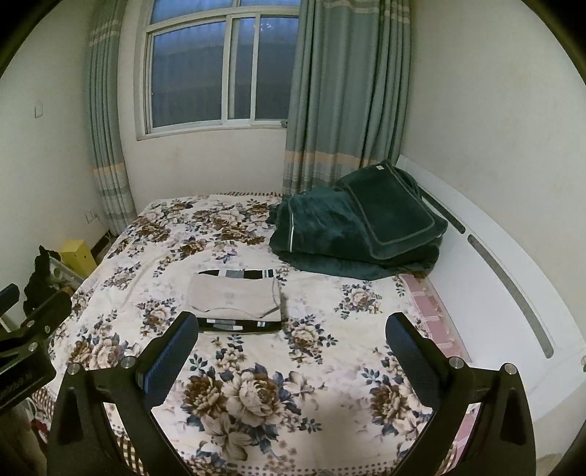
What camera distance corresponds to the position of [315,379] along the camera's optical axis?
0.564m

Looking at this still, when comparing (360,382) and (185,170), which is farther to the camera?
(185,170)

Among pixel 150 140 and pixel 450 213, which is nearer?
pixel 450 213

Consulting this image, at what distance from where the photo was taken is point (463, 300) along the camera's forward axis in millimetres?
697

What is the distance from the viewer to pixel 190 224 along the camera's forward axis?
1.132m

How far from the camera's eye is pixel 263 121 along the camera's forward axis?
1390 mm

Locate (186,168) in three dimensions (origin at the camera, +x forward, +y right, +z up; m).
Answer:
(1.477, -0.767, 0.603)

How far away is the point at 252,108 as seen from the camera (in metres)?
1.346

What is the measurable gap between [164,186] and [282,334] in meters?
1.512

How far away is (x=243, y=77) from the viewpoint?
120.8 cm

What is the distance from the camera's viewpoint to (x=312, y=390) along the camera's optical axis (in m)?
0.535

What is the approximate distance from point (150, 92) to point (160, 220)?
1114 millimetres

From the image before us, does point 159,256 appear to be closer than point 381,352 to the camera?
No

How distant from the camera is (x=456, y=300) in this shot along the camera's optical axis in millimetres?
734

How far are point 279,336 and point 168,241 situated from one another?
727mm

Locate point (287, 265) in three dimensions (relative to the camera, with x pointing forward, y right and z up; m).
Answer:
(0.935, -0.009, -0.068)

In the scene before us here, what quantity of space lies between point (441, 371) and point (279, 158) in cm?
156.5

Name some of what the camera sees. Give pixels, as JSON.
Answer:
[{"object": "white headboard", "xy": [505, 278]}]
